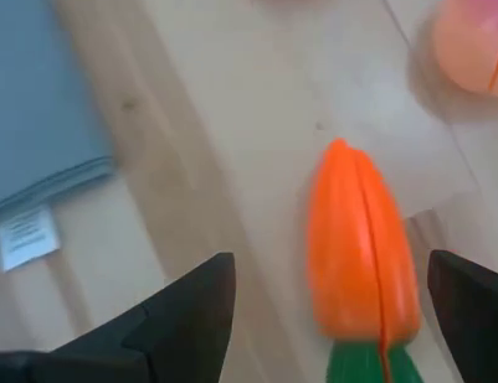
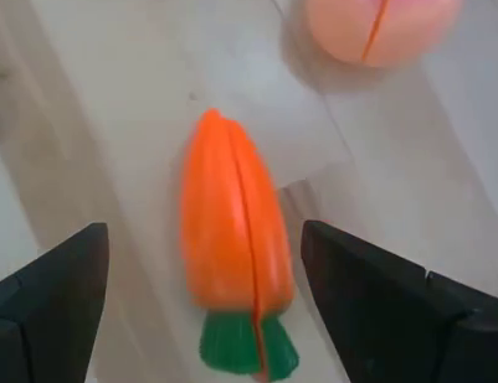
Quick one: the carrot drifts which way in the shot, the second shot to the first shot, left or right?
right

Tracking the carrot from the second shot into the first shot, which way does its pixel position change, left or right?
right

